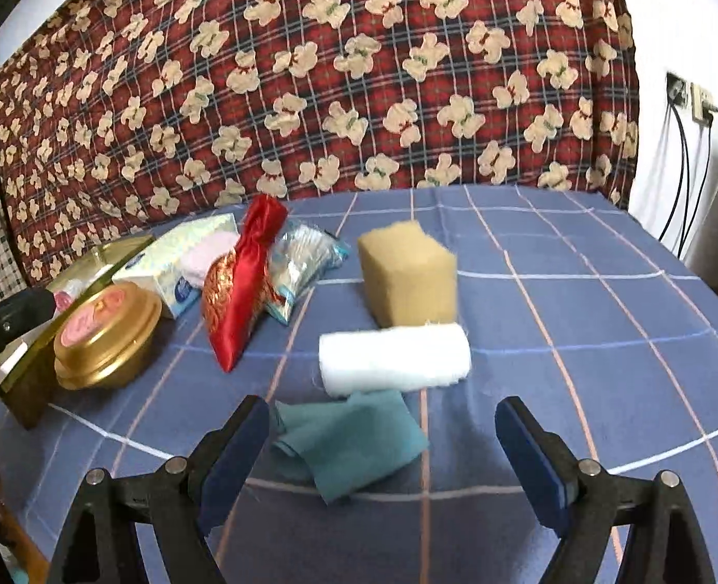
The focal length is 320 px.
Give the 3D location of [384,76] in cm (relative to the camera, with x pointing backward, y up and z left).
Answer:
(-41.1, 33.5, -3.4)

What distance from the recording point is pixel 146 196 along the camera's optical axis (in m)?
0.535

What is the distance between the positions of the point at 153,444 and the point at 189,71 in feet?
1.803

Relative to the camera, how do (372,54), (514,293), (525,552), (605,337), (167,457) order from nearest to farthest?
(525,552)
(167,457)
(605,337)
(514,293)
(372,54)

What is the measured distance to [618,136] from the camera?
354 mm

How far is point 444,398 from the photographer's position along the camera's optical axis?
0.522 ft

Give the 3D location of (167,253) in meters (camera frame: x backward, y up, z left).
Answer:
(-0.260, 0.038, 0.180)

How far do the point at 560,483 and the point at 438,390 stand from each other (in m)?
0.110

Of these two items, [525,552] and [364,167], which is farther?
[364,167]

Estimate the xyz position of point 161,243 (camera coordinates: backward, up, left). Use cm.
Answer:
(-29.1, 5.5, 21.1)

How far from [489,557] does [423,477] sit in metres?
0.049

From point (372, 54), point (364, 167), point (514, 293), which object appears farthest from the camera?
point (364, 167)

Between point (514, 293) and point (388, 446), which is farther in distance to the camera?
point (514, 293)

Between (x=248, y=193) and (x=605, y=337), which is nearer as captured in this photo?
(x=605, y=337)

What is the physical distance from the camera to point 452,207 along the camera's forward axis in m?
0.406

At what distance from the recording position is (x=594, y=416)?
12.7 cm

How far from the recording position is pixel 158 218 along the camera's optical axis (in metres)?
0.573

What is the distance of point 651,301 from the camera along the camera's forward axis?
0.191 m

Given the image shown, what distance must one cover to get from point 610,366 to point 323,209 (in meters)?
0.408

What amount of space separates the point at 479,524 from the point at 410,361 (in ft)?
0.281

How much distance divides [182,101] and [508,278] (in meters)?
0.570

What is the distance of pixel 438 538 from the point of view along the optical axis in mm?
97

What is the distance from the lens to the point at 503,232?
12.91 inches
